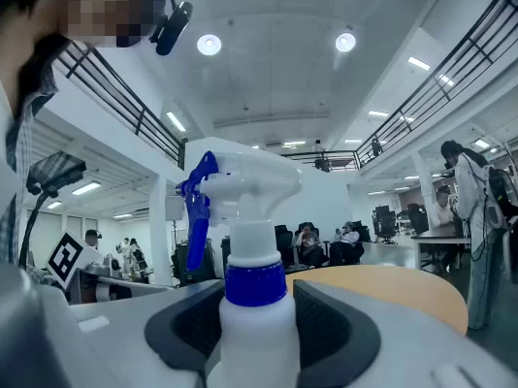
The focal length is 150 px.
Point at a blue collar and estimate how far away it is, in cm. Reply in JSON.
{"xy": [256, 283], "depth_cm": 7.4}
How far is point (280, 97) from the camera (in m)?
3.496
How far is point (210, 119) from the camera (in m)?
4.085
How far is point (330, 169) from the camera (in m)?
3.944
